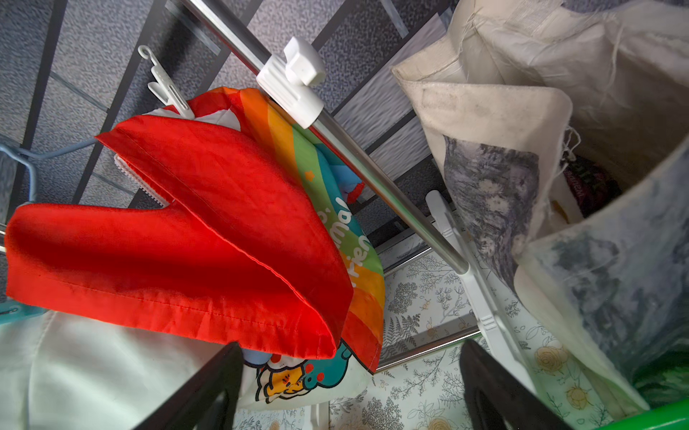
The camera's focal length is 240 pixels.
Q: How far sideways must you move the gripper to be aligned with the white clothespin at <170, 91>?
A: Left by 0.198 m
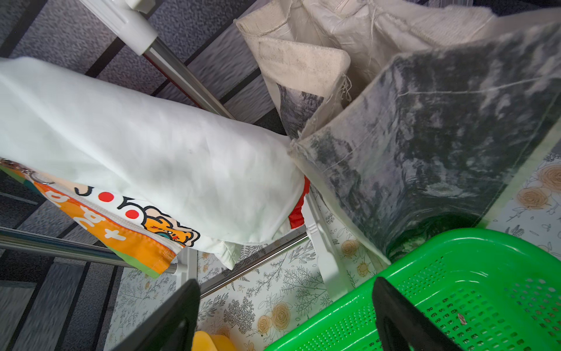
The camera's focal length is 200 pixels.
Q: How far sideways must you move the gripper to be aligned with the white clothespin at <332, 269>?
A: Right by 0.078 m
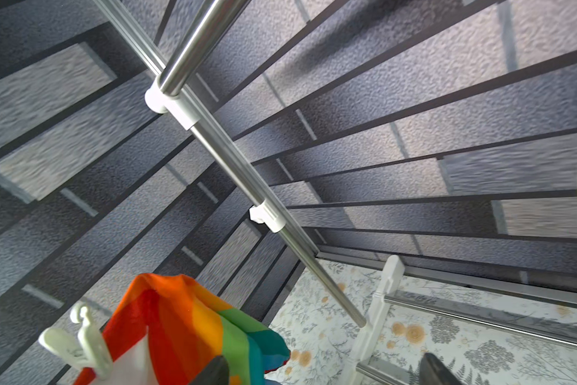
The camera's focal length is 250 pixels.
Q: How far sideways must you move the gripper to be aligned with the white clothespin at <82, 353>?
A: Left by 0.189 m
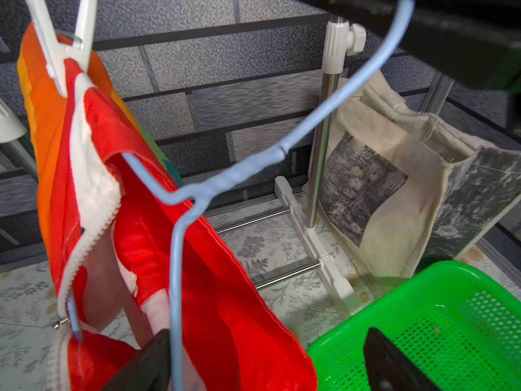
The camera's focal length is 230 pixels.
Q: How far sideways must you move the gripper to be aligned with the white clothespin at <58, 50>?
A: Left by 0.108 m
